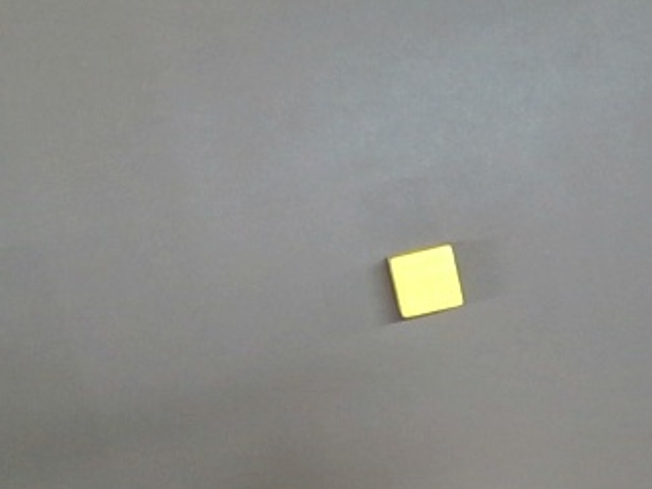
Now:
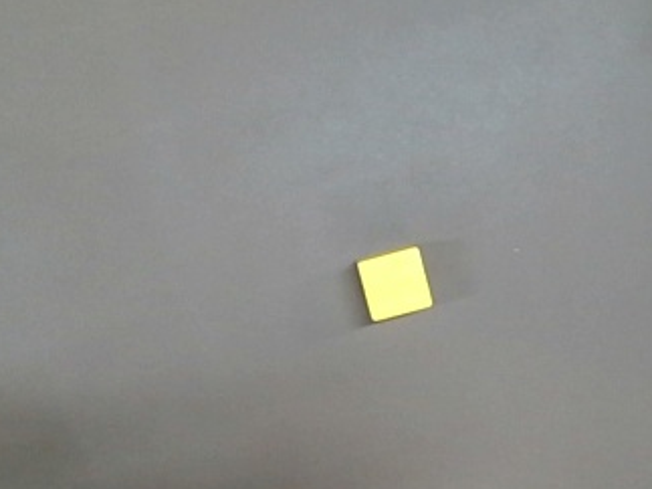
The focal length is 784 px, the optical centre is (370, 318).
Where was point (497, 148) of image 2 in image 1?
[532, 150]
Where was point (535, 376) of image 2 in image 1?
[561, 379]
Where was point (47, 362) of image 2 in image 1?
[76, 348]
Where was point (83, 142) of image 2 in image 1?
[121, 130]
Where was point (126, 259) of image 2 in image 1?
[158, 248]
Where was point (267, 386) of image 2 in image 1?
[293, 380]
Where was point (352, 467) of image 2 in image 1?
[375, 463]
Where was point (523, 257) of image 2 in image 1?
[554, 259]
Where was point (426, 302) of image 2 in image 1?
[457, 300]
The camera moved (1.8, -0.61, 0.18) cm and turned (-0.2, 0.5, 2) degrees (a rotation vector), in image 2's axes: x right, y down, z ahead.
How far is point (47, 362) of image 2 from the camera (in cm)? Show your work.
Same point in image 1: (76, 348)
Lens distortion: small
Without the rotation = (76, 348) rotated by (0.2, -0.5, -2) degrees = (69, 356)
Shift in x = 69 - 47 = 22 px
Pixels from centre = 69 - 370 = -301 px
Depth = (focal length * move right - pixels from centre * move ahead) / shift = (784 * 1.8 - (-301) * 0.18) / 22 = (1411.2 - (-54.18)) / 22 = 1465.38 / 22 = 66.6 cm
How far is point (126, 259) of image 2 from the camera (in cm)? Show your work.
Same point in image 1: (158, 248)
Lens distortion: small
Without the rotation = (158, 248) rotated by (0.2, -0.5, -2) degrees = (148, 253)
Shift in x = 148 - 126 = 22 px
Pixels from centre = 148 - 370 = -222 px
Depth = (focal length * move right - pixels from centre * move ahead) / shift = (784 * 1.8 - (-222) * 0.18) / 22 = (1411.2 - (-39.96)) / 22 = 1451.16 / 22 = 66.0 cm
